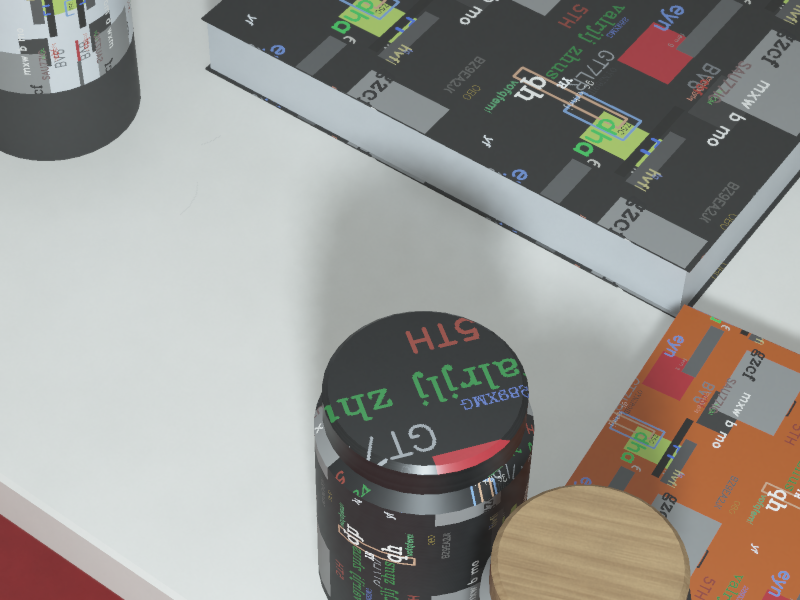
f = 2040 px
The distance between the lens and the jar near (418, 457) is 64.5 cm.
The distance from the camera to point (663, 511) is 74.8 cm.
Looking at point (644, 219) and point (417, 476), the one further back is point (644, 219).
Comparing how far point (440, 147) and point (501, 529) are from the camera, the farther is point (440, 147).
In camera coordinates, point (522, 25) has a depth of 89.4 cm.
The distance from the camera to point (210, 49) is 90.9 cm.
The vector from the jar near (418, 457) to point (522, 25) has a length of 30.6 cm.
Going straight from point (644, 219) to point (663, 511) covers 13.2 cm.
